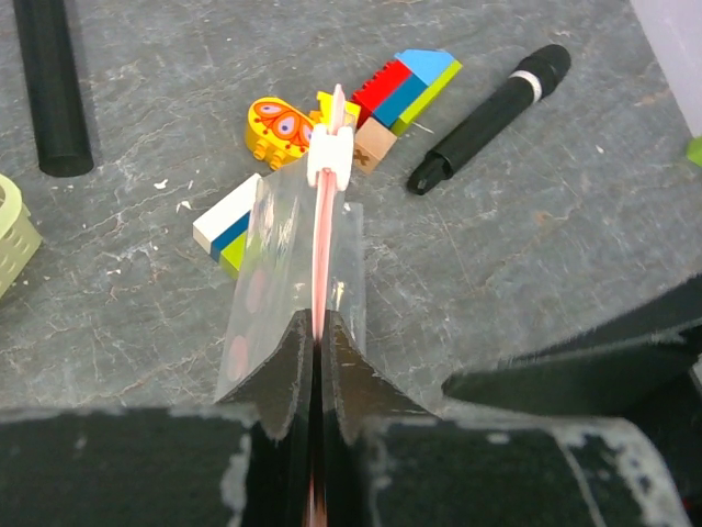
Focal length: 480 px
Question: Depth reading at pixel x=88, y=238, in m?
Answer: 0.337m.

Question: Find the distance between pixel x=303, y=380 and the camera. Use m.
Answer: 0.091m.

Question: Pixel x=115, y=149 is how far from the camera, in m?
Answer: 0.361m.

